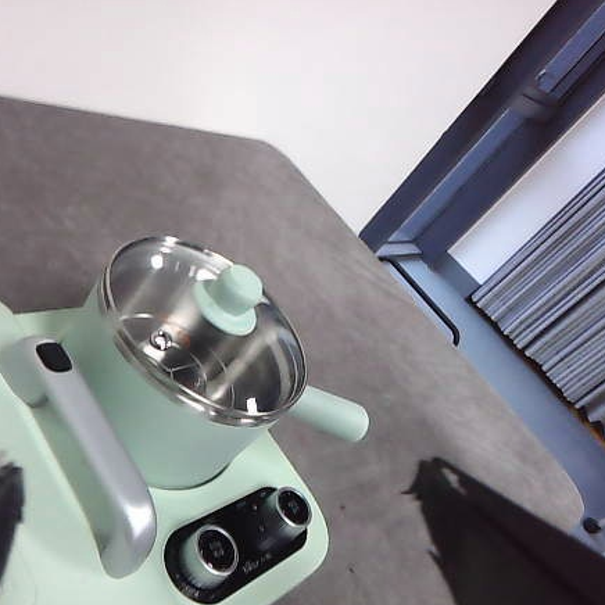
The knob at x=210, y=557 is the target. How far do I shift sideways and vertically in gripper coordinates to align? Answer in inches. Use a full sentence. The alignment correction needed for the knob at x=210, y=557 in the end effector's frame is 0.3 in left and 7.7 in down.
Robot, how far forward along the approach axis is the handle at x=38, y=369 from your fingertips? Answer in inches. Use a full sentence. Along where the gripper points, the separation between its tips and the handle at x=38, y=369 is 8.3 in.
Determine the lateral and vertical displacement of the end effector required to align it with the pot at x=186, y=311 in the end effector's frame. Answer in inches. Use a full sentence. The alignment correction needed for the pot at x=186, y=311 in gripper coordinates is 1.0 in left and 2.5 in down.
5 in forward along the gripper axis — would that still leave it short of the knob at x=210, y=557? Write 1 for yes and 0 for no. 1
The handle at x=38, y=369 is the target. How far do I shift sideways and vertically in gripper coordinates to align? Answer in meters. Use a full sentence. The in-plane displacement from the gripper axis to the handle at x=38, y=369 amounts to 0.102 m left and 0.070 m down.
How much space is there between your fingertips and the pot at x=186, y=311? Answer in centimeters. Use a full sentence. The distance separating the pot at x=186, y=311 from the fingertips is 30.0 cm.
